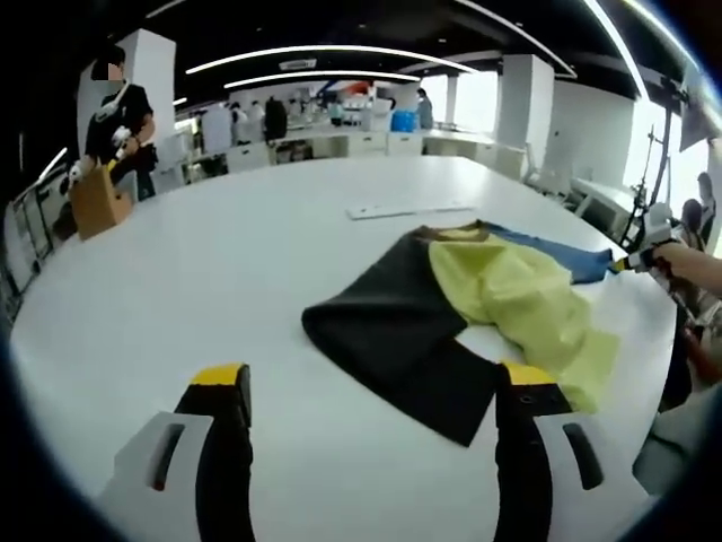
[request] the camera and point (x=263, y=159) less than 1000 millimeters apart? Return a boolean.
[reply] false
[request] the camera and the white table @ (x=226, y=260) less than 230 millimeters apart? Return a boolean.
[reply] false
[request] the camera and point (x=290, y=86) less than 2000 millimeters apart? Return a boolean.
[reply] false
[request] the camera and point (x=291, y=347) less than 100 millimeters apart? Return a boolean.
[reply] false
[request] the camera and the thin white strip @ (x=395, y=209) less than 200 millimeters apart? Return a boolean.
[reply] false
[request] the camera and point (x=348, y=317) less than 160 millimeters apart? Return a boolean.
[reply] false
